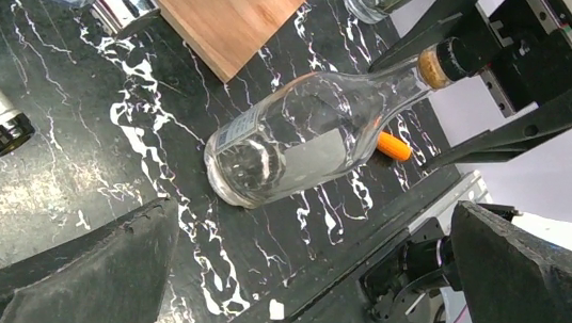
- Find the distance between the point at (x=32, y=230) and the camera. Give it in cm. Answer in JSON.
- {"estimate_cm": 34.0}
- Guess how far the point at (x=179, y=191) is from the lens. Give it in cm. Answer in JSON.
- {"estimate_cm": 42.4}
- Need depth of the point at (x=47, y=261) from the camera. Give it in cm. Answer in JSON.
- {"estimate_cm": 9.6}
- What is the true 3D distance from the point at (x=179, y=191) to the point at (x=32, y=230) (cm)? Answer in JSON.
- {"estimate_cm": 12.1}
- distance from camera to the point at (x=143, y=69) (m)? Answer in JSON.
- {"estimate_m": 0.437}
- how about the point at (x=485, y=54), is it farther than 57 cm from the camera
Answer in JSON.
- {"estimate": false}
